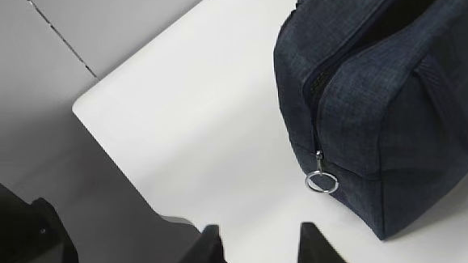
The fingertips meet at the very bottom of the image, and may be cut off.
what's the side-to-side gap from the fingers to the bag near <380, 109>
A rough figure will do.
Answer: 8 centimeters right
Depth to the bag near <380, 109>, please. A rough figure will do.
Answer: 24 centimeters
